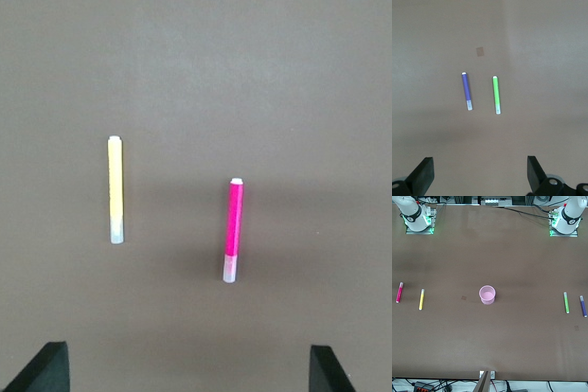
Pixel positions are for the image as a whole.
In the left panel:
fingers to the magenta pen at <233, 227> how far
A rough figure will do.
35 cm.
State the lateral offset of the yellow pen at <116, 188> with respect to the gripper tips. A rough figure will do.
11 cm to the left.
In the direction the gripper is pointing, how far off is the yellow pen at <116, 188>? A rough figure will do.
35 cm.
